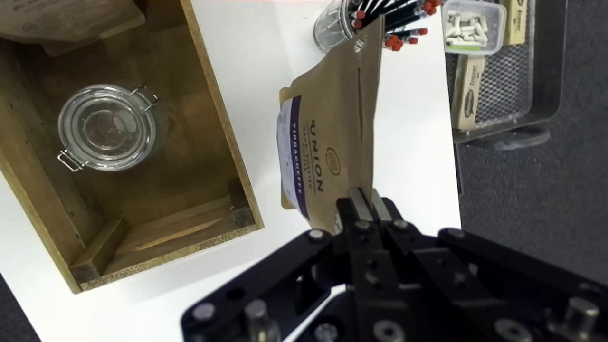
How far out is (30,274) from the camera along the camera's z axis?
46.6 centimetres

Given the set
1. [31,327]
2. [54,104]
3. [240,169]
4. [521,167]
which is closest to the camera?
[240,169]

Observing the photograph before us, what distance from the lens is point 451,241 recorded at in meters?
0.12

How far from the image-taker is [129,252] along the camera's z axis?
39.7cm

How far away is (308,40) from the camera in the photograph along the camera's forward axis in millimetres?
491

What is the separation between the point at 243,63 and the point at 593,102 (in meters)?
1.93

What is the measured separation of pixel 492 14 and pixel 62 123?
0.73 meters

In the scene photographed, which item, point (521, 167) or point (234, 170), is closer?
point (234, 170)

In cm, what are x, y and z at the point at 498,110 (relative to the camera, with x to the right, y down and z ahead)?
(43.9, -13.1, 71.4)

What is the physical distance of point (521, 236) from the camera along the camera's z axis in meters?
1.72

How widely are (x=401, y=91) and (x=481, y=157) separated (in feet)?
3.97

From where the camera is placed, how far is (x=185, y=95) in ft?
1.51

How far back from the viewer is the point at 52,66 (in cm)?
41.3

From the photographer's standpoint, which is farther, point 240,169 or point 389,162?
point 389,162

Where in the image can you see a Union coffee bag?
[327, 147]

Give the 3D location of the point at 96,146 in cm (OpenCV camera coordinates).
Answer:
(-22.2, -2.6, 35.6)

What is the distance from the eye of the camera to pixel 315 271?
111 mm

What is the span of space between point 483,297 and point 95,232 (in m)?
0.47

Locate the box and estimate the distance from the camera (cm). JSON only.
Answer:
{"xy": [223, 118], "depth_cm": 34.9}
